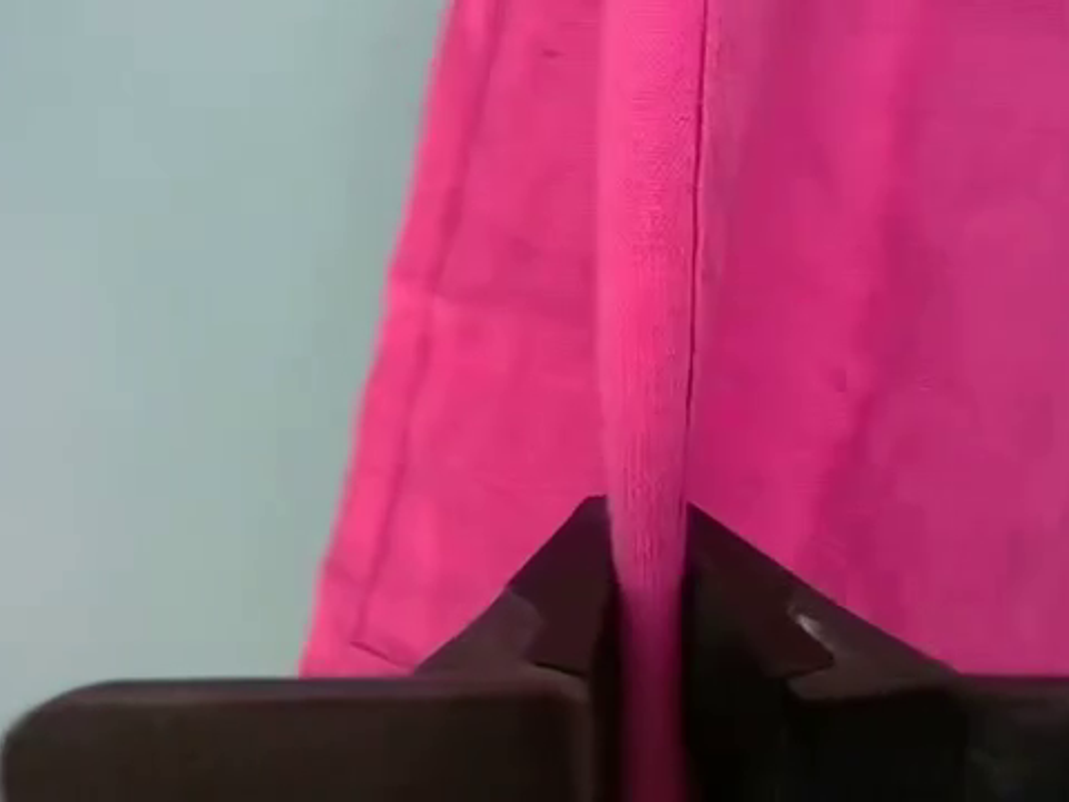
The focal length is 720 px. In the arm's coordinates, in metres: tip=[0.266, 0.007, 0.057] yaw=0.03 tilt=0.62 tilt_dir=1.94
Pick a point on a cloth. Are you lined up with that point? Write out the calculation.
Cloth: pixel (831, 279)
Where the gripper would land if it went straight down: (673, 546)
Error right in the image ≈ 0.039 m
Error up in the image ≈ 0.060 m
Image right, in the arm's axes = (cos(yaw), sin(yaw)) = (cos(0.03), sin(0.03)) = (1.000, 0.030)
Image up, in the arm's axes = (-sin(yaw), cos(yaw)) = (-0.030, 1.000)
Move = error right × image right + error up × image up = 0.039 × (1.000, 0.030) + 0.060 × (-0.030, 1.000) = (0.037, 0.061) m
Goal = tip + move = (0.266, 0.007) + (0.037, 0.061) = (0.303, 0.068) m
Distance to move = √(0.037² + 0.061²) = 0.071 m
Lined up (within 0.02 m)? 0.071 ≥ 0.02, so no
